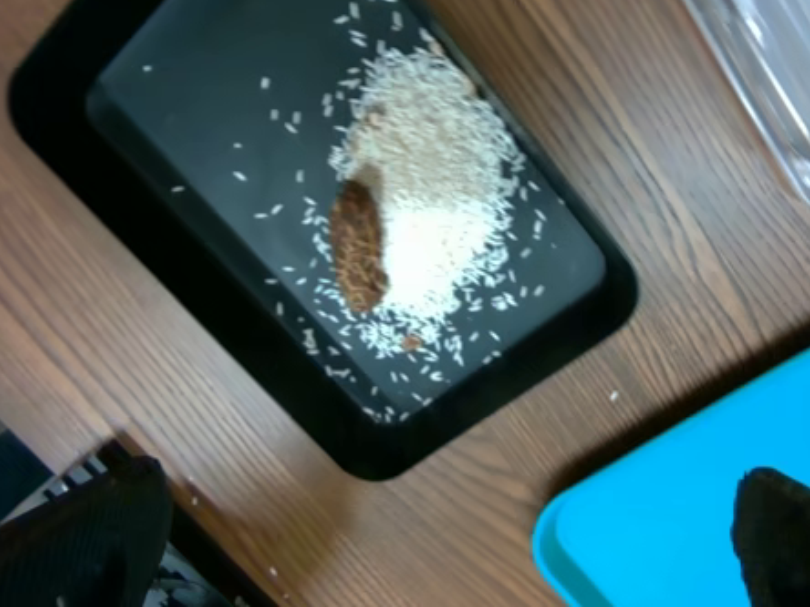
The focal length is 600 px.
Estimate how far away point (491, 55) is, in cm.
28.0
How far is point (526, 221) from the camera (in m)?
0.302
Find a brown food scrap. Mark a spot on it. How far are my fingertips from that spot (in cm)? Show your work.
Where the fingertips would meet: at (449, 491), depth: about 9.5 cm
Brown food scrap: at (356, 230), depth: about 28.8 cm
Forward = object depth - fingertip depth = 28.8 - 9.5 = 19.3 cm
Right of the fingertips: about -4.7 cm
Down from the fingertips: about -5.8 cm
Straight-line distance = sqrt(forward^2 + right^2 + down^2) = sqrt(19.3^2 + (-4.7)^2 + (-5.8)^2) = 20.7 cm
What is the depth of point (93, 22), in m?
0.271
